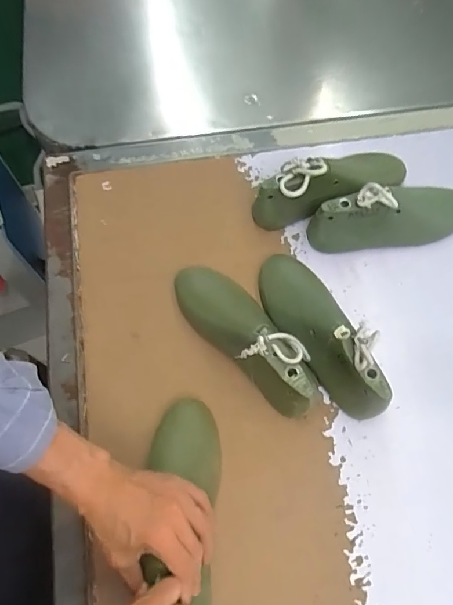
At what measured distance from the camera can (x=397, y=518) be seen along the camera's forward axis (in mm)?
462

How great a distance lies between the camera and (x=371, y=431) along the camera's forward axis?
1.658ft

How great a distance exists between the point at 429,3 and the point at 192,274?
1.993 ft

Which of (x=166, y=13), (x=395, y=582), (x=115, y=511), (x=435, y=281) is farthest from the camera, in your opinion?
(x=166, y=13)

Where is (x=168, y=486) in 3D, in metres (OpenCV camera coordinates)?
(-0.055, 0.174, 0.406)

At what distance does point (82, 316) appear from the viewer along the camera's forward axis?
580 mm

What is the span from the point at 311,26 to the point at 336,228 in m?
0.41

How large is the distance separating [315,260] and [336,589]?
39.5 cm

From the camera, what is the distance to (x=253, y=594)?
44.2 centimetres

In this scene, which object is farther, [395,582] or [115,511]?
[395,582]

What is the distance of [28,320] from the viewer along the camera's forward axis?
107.0cm

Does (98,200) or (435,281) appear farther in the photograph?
(98,200)

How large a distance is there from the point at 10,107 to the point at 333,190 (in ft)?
4.34

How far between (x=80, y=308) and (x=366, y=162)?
1.436 feet

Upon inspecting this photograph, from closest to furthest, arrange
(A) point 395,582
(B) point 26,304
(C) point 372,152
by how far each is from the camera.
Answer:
(A) point 395,582
(C) point 372,152
(B) point 26,304

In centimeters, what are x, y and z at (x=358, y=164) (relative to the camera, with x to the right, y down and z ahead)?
(18.4, -19.0, 62.1)

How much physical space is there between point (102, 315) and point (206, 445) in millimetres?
227

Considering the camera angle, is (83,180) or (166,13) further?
(166,13)

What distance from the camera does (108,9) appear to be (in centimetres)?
82.3

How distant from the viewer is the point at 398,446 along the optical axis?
498mm

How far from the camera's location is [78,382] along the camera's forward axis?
0.54 meters

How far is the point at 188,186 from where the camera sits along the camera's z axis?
647 mm

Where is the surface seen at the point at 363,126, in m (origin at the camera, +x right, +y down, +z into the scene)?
(0.208, -0.262, 0.674)
